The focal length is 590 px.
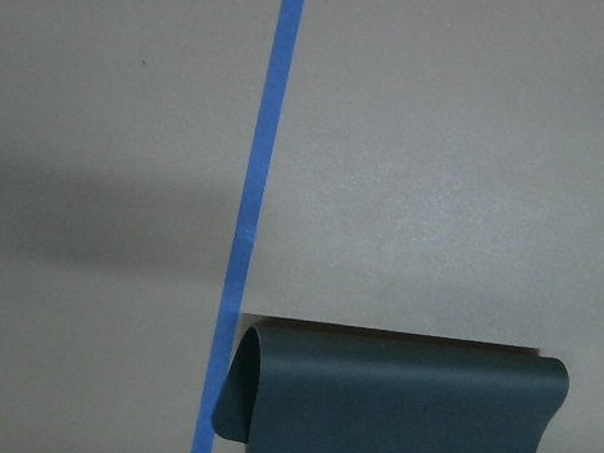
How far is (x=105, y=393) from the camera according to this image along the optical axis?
0.294 meters

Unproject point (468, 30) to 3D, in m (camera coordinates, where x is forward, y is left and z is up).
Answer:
(0.295, -0.084, 0.099)

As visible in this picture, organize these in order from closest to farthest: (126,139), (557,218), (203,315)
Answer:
(126,139)
(203,315)
(557,218)

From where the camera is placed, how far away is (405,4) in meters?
0.286

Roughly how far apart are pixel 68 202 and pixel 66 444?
0.121 m

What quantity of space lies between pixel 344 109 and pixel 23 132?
14.8 cm

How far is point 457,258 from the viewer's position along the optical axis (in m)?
0.320

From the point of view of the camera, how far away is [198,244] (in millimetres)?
289

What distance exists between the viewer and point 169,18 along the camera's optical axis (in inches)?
10.41

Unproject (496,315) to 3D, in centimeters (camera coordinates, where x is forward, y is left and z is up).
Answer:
(33.1, -10.8, -4.9)

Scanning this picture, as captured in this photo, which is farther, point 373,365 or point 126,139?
point 373,365

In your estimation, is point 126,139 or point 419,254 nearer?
point 126,139

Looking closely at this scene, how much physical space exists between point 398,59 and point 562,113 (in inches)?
3.84

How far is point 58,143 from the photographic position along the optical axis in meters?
0.265

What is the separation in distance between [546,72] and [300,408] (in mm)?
216

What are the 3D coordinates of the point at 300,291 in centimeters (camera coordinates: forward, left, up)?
(30.5, 0.1, -3.3)

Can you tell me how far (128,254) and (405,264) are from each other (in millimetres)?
141

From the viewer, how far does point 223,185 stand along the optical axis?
0.937 feet

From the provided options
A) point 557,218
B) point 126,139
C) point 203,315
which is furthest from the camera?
point 557,218

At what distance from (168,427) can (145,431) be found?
0.011 m

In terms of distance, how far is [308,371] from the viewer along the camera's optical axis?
29.4 cm

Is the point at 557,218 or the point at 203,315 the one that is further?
the point at 557,218

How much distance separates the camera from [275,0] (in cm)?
27.2
